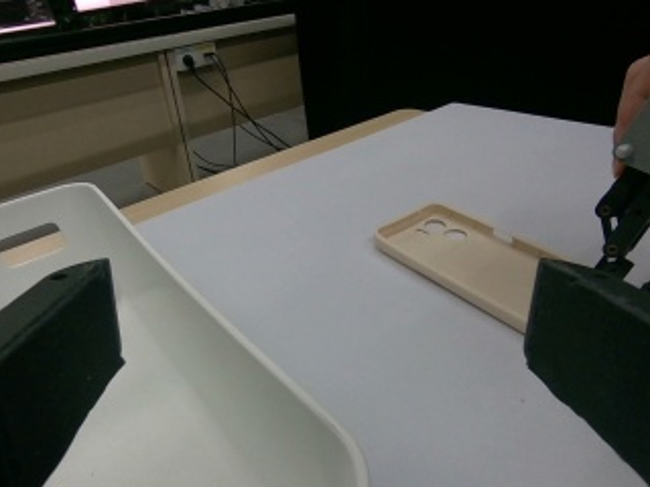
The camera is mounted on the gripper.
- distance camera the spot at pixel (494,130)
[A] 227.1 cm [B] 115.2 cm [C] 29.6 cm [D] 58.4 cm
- D
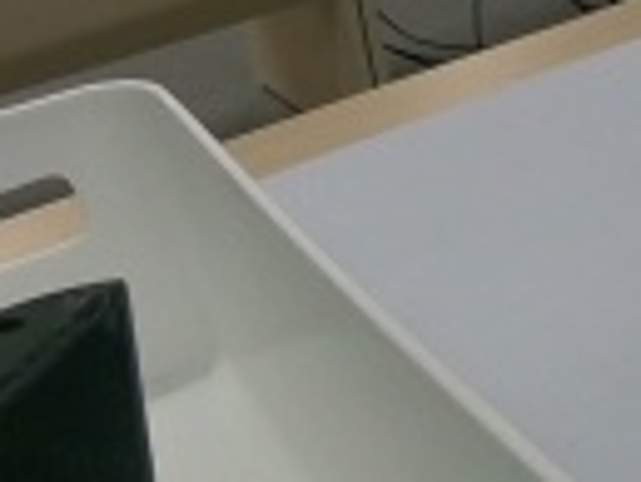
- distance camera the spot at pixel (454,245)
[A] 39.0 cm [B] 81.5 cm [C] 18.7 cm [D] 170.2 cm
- A
